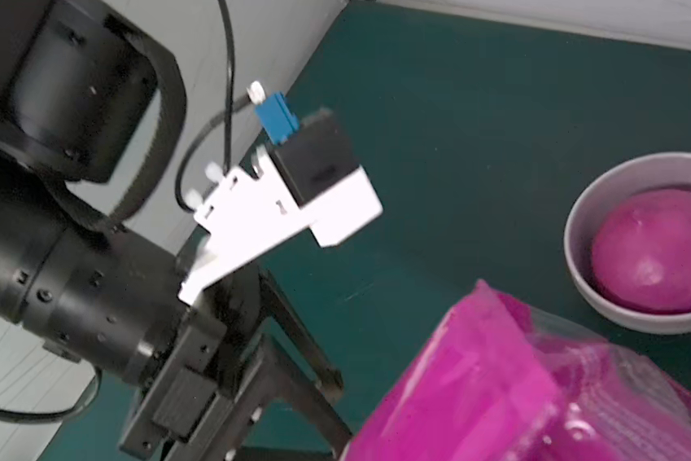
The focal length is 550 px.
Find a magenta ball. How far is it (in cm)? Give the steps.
Location: (663, 248)
Edge pixels: (664, 189), (664, 313)
Apparent size = 313 - 189 = 124 px
True size ≈ 7.6 cm
Depth = focal length · true size / apparent size = 550 · 7.6 / 124 = 33.7 cm
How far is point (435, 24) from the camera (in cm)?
63.3
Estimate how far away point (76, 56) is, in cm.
18.7
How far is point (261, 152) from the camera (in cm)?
22.2
